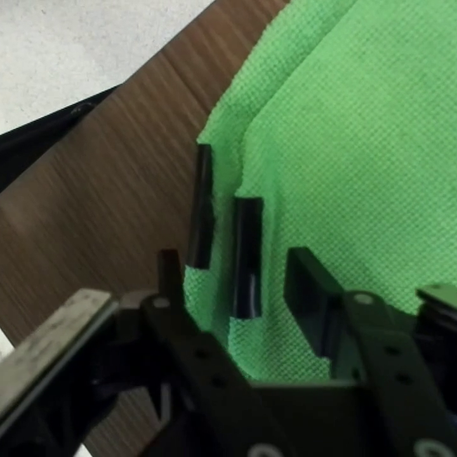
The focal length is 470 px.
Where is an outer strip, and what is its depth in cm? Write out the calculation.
Location: (201, 209)
Edges: (197, 268), (209, 144)
Size in pixels = sqrt((209 - 197)^2 + (268 - 144)^2) = 125 px
Actual size: about 4.8 cm
Distance = focal length * actual size / size in pixels = 470 * 4.8 / 125 = 18.0 cm
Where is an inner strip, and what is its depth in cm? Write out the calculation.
Location: (248, 261)
Edges: (246, 319), (247, 198)
Size in pixels = sqrt((247 - 246)^2 + (319 - 198)^2) = 121 px
Actual size: about 4.6 cm
Distance = focal length * actual size / size in pixels = 470 * 4.6 / 121 = 17.9 cm
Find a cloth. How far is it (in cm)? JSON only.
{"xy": [402, 158], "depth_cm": 16.3}
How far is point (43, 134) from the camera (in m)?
0.22
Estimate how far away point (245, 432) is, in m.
0.07
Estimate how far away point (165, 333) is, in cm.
10.7
